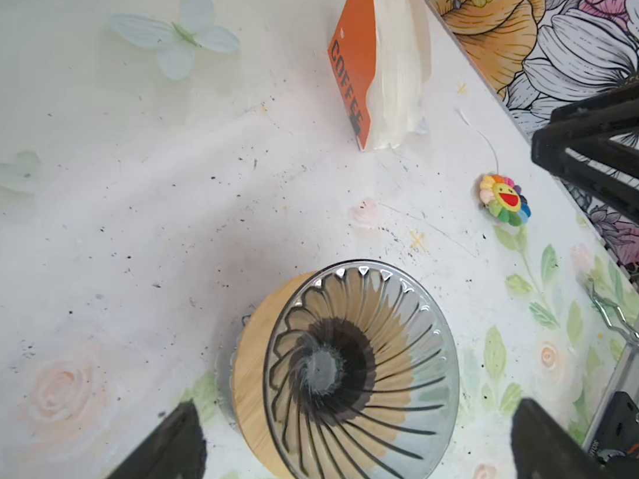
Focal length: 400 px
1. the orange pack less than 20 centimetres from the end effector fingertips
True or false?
False.
